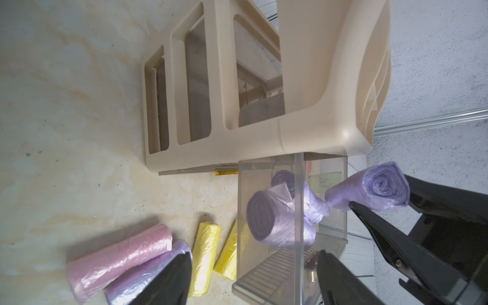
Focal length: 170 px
1. Along the direction of approach, how far does the pink roll near [94, 270] lie ahead of the tips? Roughly is fine.
roughly 5 centimeters
2. the purple roll near [378, 187] less than 20 centimeters from the end effector fingertips
True or false?
true
3. How far left/right must the TCP travel to sit in line with the pink roll near [94, 270]? Roughly is fine.
16 centimeters left
4. To get the pink roll near [94, 270] straight ahead of the gripper, up or down in its camera view?
down
